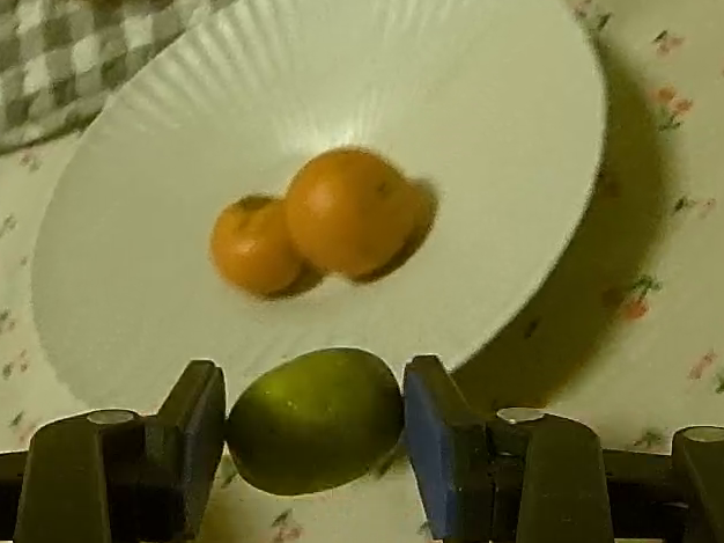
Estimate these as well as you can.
Is the big orange fruit at (355, 210) too big across to fit between gripper fingers set to 0.09 metres?
=> no
I'm trying to figure out the layout here. Is the green fruit at (316, 419) on the left or the right of the white plate at (444, 64) in the photo?
=> left
What camera-frame translation would place the white plate at (444, 64) exactly where the big orange fruit at (355, 210) is (left/right, up/down, forward/back)?
=> left: 0.035 metres, down: 0.052 metres, back: 0.047 metres
